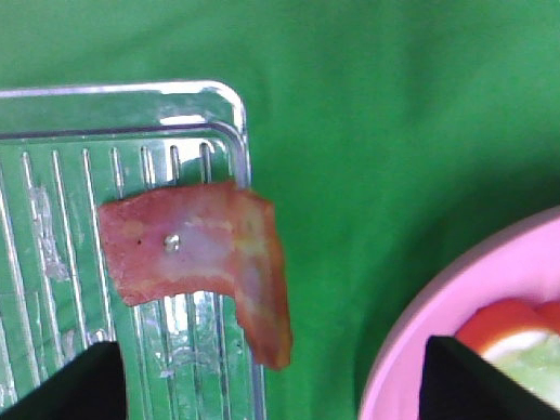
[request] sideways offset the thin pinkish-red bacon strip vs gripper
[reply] left: 1.0 in
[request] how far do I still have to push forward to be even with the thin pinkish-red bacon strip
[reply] ~3.5 in
